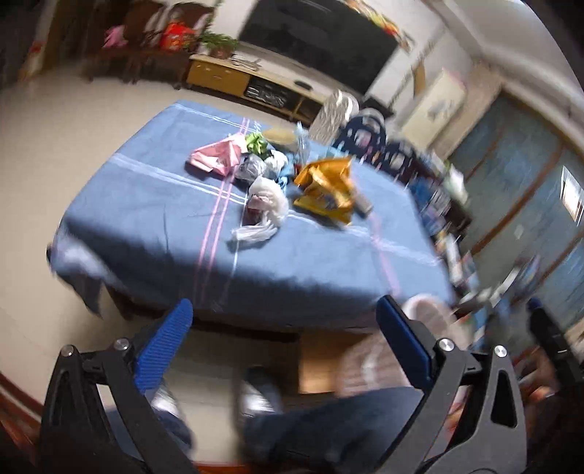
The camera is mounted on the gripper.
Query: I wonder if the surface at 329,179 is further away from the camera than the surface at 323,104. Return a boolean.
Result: false
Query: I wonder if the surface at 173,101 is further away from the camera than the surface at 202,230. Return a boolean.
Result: true
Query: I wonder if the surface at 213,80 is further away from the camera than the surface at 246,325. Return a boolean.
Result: true
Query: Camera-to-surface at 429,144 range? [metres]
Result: 2.33 metres
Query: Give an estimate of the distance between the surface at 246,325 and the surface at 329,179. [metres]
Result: 0.48 metres
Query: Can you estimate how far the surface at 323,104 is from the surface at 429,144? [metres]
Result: 1.55 metres
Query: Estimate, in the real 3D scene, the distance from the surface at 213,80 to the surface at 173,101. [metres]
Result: 0.50 metres
